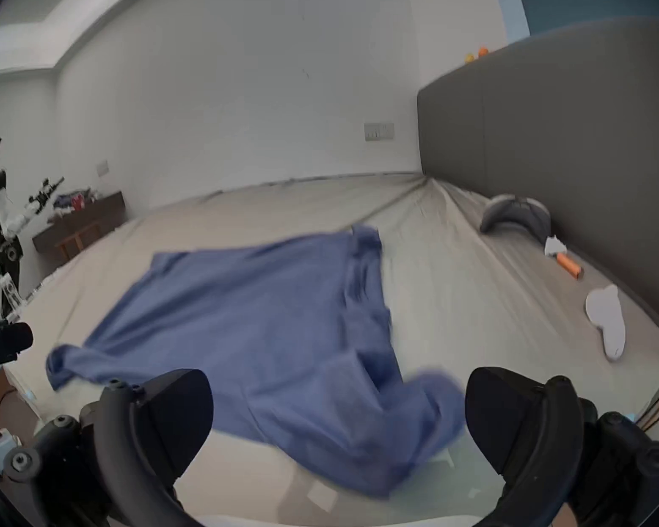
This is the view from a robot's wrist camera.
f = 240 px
The surface at (527,134) or the surface at (304,412): which one is farther away from the camera? -> The surface at (527,134) is further.
what depth is the surface at (147,190) at
In millimeters, please. -> 1414 mm, roughly.
Can you tell if the surface at (490,148) is closer to the camera than the surface at (403,113)? True or false? -> True.
500 mm — is the surface at (258,117) closer than that to the camera? True or false? -> False.
Quick one: depth of the surface at (422,174)? In millimeters, please. -> The camera is 1298 mm from the surface at (422,174).
